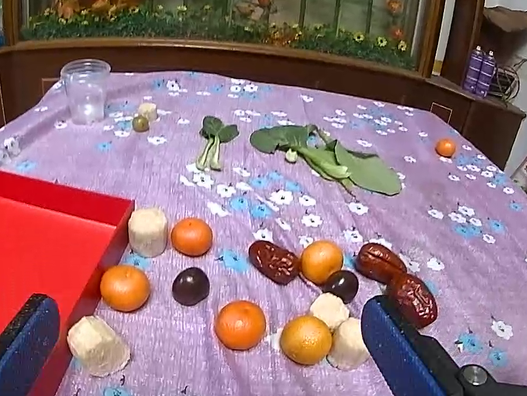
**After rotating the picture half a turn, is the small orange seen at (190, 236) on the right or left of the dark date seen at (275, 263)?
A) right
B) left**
A) right

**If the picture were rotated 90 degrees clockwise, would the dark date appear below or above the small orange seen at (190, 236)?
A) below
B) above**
A) below

